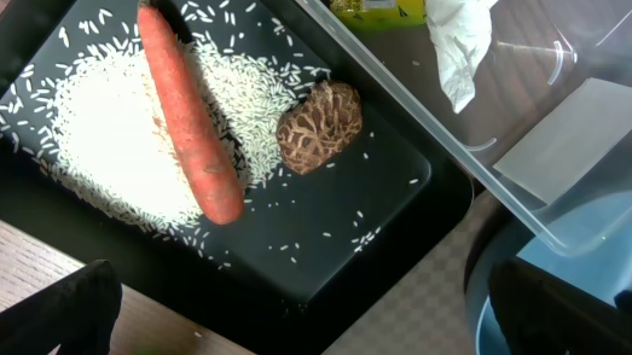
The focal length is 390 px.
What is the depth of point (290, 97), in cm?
25.1
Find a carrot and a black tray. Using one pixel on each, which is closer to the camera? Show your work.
Carrot: at (202, 156), depth: about 22.6 cm
Black tray: at (280, 304), depth: about 30.9 cm
Depths: 22.6 < 30.9
Answer: carrot
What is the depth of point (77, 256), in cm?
22.0
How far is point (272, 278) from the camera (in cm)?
29.9
